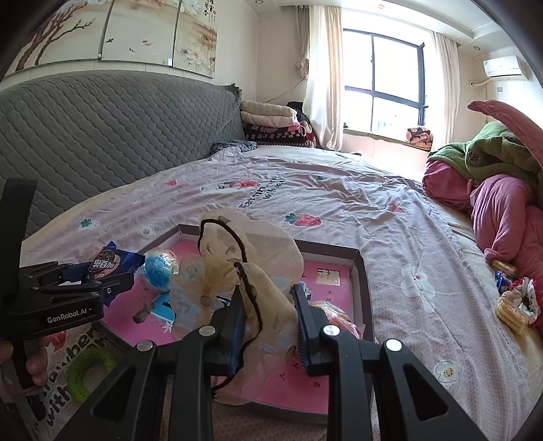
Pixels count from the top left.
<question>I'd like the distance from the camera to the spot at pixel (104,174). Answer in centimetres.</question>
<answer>59.9 centimetres</answer>
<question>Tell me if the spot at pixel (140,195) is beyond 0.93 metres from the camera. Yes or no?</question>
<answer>no</answer>
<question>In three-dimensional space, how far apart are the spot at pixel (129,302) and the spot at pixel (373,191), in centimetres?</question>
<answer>67.7 centimetres</answer>
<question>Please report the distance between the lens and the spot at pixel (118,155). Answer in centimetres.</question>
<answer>65.0 centimetres</answer>
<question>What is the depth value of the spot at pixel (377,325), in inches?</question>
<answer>7.8 inches</answer>
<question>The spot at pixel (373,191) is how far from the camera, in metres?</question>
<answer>0.597 metres</answer>
